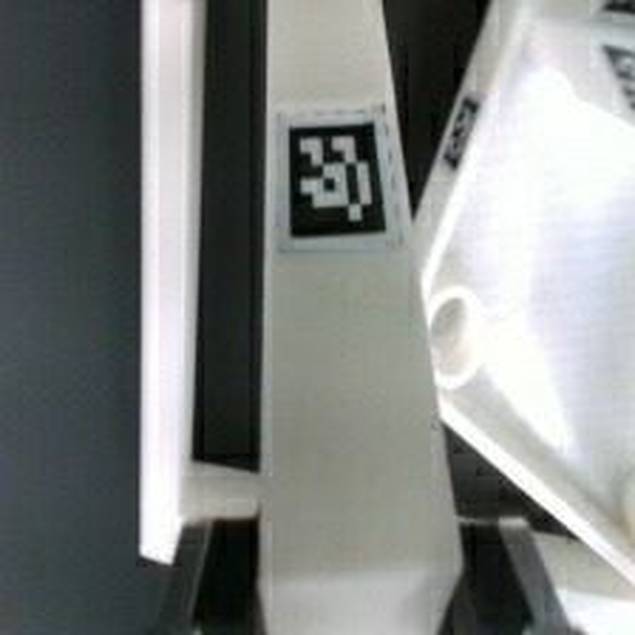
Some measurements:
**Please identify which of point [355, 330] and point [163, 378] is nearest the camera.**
point [355, 330]

